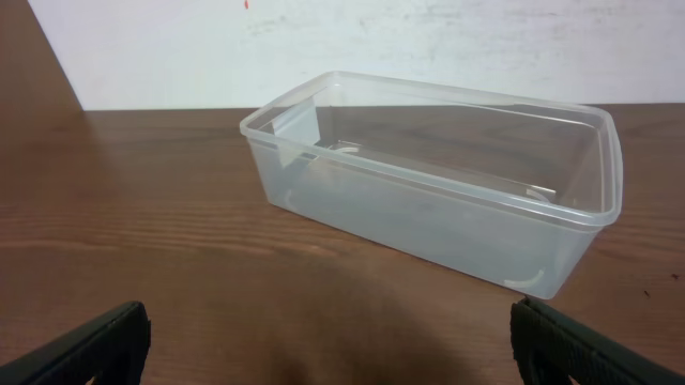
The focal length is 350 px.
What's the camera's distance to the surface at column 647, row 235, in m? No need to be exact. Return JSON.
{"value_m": 0.33}
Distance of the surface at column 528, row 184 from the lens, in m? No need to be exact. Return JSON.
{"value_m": 0.40}
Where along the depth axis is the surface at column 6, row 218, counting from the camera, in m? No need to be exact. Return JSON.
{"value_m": 0.39}
